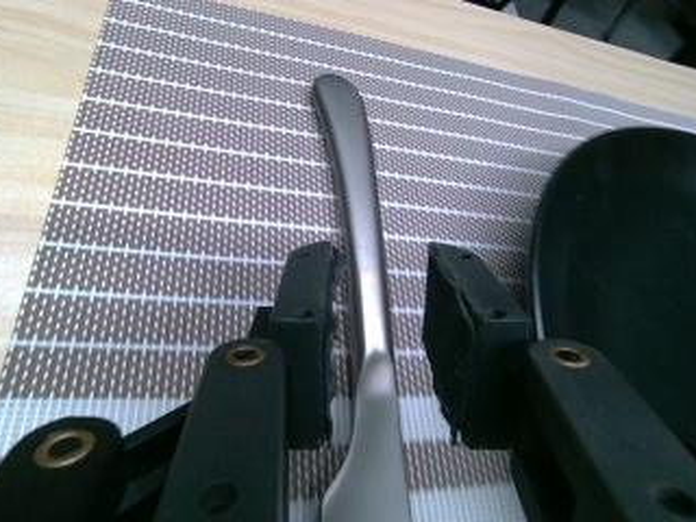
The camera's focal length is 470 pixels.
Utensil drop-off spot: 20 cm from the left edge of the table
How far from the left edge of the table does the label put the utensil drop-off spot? 20 cm
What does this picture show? A black gripper is positioned around a metal utensil that looks like a knife, lying on a striped placemat next to a dark plate.
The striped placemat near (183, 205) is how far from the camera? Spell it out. Thirteen centimetres
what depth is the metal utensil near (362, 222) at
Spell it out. Thirteen centimetres
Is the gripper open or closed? It is open.
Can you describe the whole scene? A light wooden table is covered by a woven brownish-grey placemat with white stripes. A grey metal utensil lies on it between the two black jaws of a gripper, and a dark rounded dish sits to the right. A dark area is visible past the table's edge in the top right corner.
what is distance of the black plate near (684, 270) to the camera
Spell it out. Seventeen centimetres
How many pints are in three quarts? Six pints
